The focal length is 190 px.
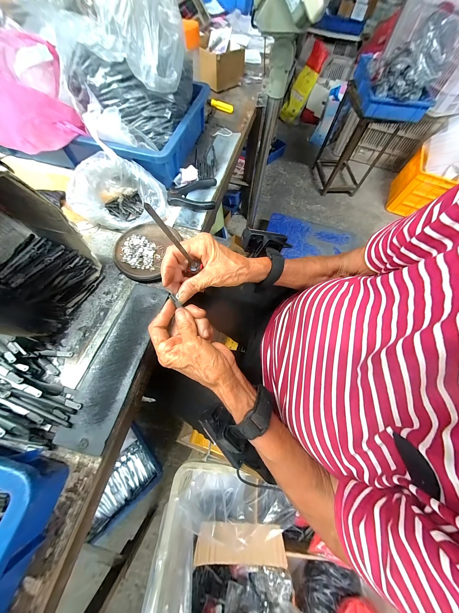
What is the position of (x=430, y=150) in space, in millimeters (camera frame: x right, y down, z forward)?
(1178, -913, 1135)

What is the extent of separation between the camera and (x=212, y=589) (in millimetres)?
532

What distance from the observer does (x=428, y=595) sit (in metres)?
0.124

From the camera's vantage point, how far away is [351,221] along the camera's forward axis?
4.266 ft

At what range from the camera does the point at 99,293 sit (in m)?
0.307

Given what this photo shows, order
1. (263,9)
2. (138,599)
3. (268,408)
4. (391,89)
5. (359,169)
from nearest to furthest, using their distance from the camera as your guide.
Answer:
(268,408) → (263,9) → (138,599) → (391,89) → (359,169)

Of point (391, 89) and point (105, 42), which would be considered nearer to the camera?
point (105, 42)

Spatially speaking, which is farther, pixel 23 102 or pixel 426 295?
pixel 23 102

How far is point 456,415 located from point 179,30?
0.598 m

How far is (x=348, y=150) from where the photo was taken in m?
1.370

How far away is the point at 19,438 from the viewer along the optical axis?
8.39 inches

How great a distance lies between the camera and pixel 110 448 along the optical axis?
23.3 centimetres

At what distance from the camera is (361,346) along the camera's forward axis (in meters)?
0.204

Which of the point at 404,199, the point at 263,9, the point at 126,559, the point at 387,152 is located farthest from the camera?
the point at 387,152

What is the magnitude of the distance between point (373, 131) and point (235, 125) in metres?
1.483

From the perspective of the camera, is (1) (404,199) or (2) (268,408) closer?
(2) (268,408)

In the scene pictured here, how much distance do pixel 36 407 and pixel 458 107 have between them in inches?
85.87

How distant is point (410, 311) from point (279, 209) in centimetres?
135.2

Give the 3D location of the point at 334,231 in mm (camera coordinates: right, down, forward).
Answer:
(590, -421, 1090)

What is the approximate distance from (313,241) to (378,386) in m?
1.031

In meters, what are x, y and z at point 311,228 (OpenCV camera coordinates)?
(0.460, -0.436, 1.085)

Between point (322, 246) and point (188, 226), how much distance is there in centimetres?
90.4

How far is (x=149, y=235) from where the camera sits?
1.147 feet
